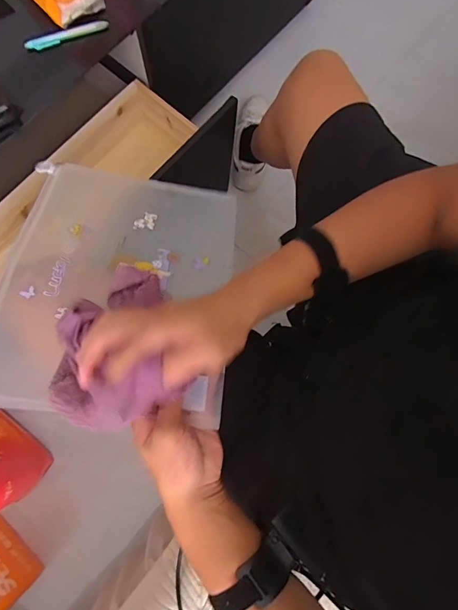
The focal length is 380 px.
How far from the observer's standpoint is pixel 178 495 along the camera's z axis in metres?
0.322

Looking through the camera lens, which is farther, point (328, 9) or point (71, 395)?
point (328, 9)

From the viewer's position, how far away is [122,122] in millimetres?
813

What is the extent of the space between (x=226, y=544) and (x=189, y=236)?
1.099ft

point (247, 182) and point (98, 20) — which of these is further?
point (247, 182)

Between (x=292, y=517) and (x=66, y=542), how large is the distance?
741 mm

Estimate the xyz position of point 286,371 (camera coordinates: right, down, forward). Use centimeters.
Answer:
(6.6, 7.6, 42.4)

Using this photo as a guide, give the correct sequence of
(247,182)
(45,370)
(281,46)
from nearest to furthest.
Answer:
1. (45,370)
2. (247,182)
3. (281,46)

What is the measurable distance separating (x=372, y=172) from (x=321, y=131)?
8.6 cm

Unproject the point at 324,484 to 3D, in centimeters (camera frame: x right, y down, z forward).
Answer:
(9.1, 17.1, 35.0)

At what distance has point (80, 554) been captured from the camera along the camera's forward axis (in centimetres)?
83.9

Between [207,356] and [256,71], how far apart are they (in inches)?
41.58

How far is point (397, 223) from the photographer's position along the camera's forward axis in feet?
1.175

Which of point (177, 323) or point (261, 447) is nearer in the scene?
point (177, 323)

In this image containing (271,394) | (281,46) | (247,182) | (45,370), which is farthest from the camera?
(281,46)

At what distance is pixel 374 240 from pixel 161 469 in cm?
29.4

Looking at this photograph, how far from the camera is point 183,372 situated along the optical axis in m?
0.305

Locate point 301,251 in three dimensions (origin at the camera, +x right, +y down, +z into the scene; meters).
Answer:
(0.068, -0.049, 0.356)

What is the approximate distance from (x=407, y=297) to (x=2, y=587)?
834mm

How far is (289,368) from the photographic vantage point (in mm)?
424

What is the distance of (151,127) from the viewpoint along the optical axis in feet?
2.830

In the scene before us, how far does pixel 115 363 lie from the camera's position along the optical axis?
301mm

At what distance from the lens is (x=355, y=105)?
1.646 feet
